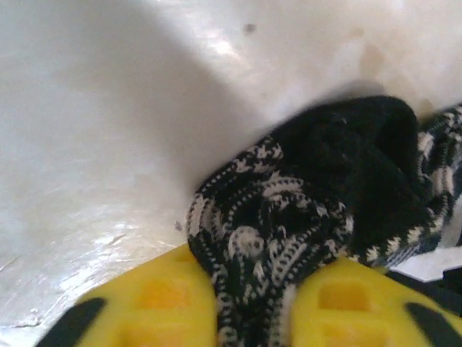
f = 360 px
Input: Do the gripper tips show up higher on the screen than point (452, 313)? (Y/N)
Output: Y
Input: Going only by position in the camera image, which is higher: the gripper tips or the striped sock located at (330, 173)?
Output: the striped sock located at (330, 173)
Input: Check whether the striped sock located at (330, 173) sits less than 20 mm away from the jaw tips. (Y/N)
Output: N
